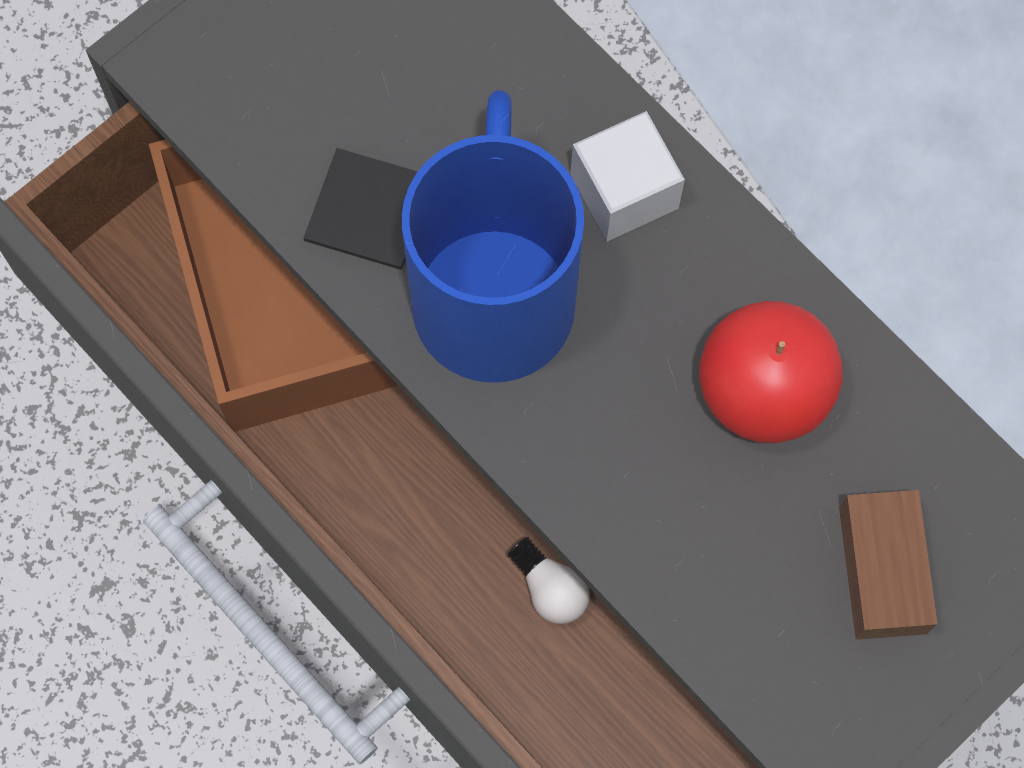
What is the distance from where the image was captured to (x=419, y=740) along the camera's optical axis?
109.9 centimetres

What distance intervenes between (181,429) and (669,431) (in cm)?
21.4

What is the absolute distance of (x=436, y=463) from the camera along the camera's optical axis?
3.329ft

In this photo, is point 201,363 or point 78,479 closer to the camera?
point 201,363

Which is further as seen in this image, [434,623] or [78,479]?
[78,479]

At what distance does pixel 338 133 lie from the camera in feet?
3.116

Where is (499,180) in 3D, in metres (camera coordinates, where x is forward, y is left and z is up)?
(0.876, 0.005, 0.085)

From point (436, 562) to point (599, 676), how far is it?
94 mm

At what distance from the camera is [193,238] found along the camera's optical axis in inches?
41.15

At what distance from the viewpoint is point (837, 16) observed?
205.1 centimetres

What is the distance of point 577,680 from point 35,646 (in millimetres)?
311

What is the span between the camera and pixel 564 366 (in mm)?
918

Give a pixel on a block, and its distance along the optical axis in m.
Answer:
(887, 565), 0.869 m

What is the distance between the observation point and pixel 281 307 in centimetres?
103.5

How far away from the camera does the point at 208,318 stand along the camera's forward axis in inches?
39.82

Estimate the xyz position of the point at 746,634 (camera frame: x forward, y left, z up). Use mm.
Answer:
(883, -99, -105)

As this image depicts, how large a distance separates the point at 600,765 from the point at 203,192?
0.345 meters

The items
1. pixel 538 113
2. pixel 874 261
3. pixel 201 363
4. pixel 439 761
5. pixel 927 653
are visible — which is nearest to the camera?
pixel 927 653

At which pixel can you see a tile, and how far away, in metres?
[362, 209], 0.935 metres
